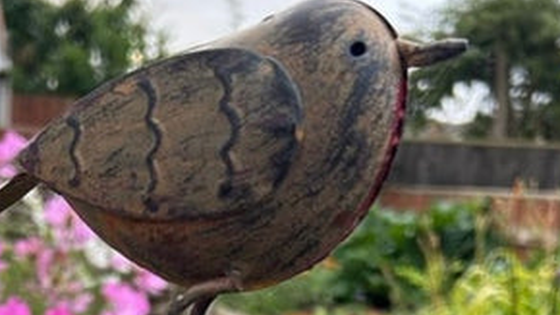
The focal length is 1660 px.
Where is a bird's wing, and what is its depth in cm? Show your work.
Location: (176, 138)
Edge pixels: (28, 171), (302, 109)
Span in the image = sqrt((302 - 28)**2 + (171 - 109)**2) = 281 px
Real span ~ 8.4 cm
Depth = focal length * real span / span in the image = 1660 * 8.4 / 281 = 49.6 cm
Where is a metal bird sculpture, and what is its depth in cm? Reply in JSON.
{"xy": [217, 196], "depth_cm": 49.7}
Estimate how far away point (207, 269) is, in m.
0.507
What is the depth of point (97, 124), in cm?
50.3
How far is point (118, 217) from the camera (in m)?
0.504
